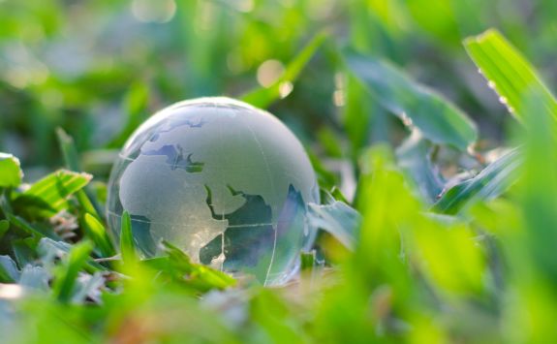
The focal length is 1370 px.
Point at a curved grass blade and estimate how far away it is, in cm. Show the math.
Position in the image: (413, 102)
Edge pixels: (344, 55), (473, 142)
Size in pixels = √((473 − 344)² + (142 − 55)²) = 156 px
Real size ≈ 4.3 cm
Depth = focal length × real size / size in pixels = 1370 × 4.3 / 156 = 37.8 cm
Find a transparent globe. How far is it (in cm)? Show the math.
Position in the image: (218, 187)
Edge pixels: (121, 152), (313, 230)
Size in pixels = √((313 − 121)² + (230 − 152)²) = 207 px
Real size ≈ 4.5 cm
Depth = focal length × real size / size in pixels = 1370 × 4.5 / 207 = 29.8 cm
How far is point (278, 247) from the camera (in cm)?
29.6
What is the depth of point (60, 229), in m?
0.327
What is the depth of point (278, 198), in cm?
29.8
